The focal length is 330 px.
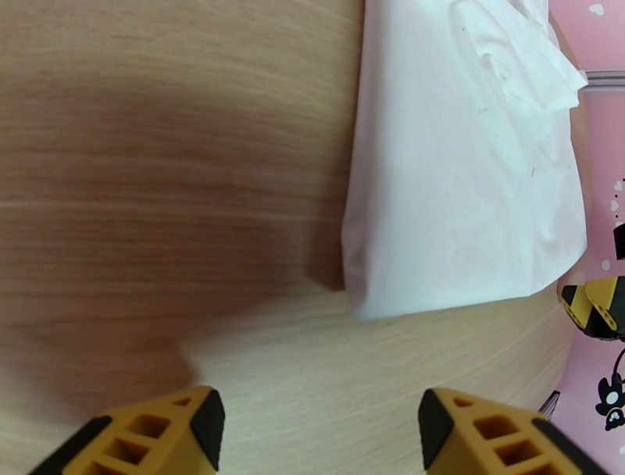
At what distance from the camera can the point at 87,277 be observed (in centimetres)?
7.7

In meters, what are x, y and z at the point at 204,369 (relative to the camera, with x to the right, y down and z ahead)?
(-0.038, 0.042, 0.099)

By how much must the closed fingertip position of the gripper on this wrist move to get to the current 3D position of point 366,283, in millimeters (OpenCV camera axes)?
(14, -35, 22)

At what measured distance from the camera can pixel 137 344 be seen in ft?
0.284

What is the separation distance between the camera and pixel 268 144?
10.4 centimetres

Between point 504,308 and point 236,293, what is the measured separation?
0.207m

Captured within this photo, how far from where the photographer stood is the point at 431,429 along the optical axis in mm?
80

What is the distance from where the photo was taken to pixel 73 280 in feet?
0.243

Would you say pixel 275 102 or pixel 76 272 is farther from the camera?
pixel 275 102

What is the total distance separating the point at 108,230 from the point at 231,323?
5.0 centimetres

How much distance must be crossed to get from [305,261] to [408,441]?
0.144 m

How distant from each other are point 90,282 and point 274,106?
0.081m

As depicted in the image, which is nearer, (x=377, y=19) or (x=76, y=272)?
(x=76, y=272)

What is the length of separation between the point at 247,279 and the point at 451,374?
15.2 cm

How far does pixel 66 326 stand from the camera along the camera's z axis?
73 millimetres

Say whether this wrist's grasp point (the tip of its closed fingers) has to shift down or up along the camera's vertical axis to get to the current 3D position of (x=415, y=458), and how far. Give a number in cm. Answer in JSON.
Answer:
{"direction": "down", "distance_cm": 9.9}

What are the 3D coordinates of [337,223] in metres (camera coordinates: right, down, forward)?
(0.008, -0.008, 0.123)

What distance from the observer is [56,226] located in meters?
0.070

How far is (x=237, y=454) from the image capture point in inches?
4.28

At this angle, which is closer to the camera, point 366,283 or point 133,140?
point 133,140

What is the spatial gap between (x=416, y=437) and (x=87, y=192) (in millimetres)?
215

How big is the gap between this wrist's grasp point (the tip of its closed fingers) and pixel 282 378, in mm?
31

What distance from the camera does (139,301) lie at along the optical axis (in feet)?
0.284

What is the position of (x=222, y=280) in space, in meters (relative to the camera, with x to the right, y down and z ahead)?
(-0.030, 0.011, 0.101)

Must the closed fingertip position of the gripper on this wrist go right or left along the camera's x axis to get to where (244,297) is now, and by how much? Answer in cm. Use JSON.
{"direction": "left", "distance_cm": 2.6}
